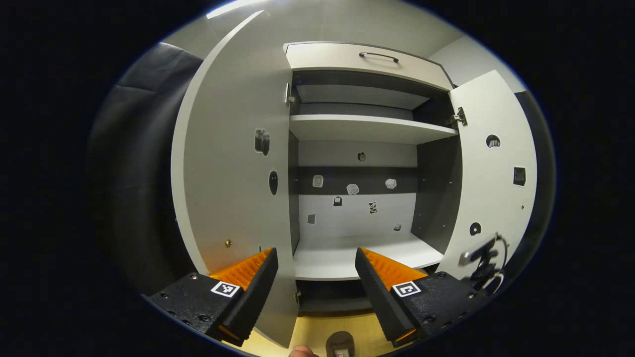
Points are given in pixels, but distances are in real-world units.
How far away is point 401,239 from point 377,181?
28.1 centimetres

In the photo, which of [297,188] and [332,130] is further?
[297,188]

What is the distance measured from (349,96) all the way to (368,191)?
405 millimetres

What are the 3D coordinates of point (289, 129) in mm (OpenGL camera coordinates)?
(-75, 161, -404)

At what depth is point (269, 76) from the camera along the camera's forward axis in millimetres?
175

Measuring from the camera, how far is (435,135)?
1.191ft

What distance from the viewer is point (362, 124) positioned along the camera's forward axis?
347 millimetres

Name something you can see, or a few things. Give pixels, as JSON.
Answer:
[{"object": "dark handle", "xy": [380, 55]}]

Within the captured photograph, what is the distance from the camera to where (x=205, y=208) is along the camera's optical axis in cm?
8.7

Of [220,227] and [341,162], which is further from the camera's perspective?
[341,162]

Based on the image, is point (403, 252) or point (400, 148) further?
point (400, 148)

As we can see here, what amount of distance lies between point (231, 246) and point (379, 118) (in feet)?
1.24

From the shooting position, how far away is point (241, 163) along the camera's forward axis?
5.45 inches

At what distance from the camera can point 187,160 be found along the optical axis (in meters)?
0.07

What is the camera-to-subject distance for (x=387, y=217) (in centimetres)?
58.2

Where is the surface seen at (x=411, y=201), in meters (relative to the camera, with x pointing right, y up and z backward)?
(0.386, -0.091, -0.569)

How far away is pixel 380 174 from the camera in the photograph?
1.864 ft

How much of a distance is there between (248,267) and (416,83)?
546 mm
